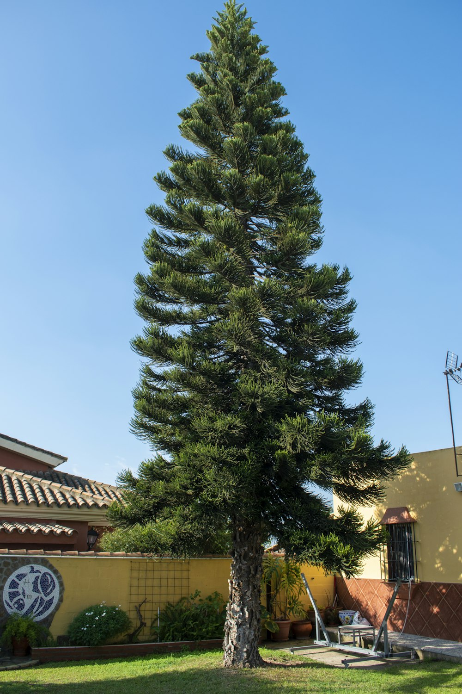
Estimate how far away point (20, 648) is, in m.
8.484
